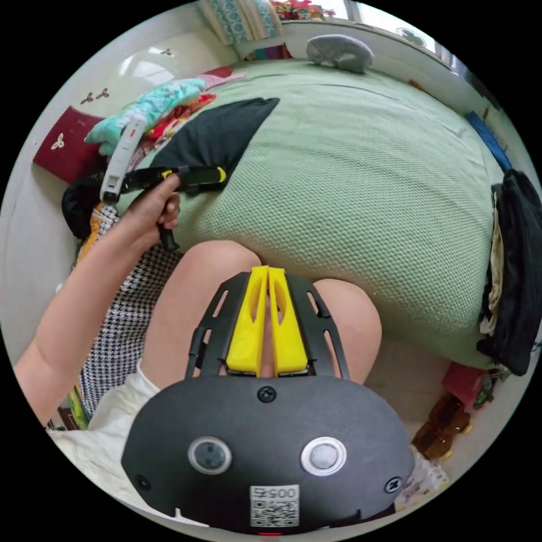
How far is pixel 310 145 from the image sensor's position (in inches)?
10.25

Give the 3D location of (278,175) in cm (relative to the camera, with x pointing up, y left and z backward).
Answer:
(18.4, -1.1, -26.5)

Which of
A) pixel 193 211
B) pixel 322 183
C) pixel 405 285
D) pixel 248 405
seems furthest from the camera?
pixel 193 211

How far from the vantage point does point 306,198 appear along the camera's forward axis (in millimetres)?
244

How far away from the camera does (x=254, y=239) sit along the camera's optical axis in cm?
26.7

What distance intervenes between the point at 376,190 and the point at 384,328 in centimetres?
24.8

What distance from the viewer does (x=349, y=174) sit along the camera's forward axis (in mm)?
237

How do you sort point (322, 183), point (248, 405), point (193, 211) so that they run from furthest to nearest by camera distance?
1. point (193, 211)
2. point (322, 183)
3. point (248, 405)

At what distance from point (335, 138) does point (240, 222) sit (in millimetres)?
280

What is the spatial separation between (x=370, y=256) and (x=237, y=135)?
389 mm

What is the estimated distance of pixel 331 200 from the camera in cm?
23.4

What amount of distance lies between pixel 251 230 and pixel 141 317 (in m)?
0.740

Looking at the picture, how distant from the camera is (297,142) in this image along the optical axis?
268 millimetres

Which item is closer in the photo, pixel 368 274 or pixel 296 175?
pixel 368 274

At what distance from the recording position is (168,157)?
0.304 m

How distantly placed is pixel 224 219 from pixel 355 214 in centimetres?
23.2

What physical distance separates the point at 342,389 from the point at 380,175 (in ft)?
1.111

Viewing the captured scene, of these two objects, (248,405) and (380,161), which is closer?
(248,405)

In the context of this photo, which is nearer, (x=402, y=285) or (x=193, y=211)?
(x=402, y=285)

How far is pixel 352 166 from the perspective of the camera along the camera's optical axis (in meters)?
0.238

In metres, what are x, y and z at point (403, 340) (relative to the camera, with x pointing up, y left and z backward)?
(-0.130, -0.259, -0.228)

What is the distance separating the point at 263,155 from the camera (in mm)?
284

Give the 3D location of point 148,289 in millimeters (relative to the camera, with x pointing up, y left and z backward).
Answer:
(-73, 585, -614)
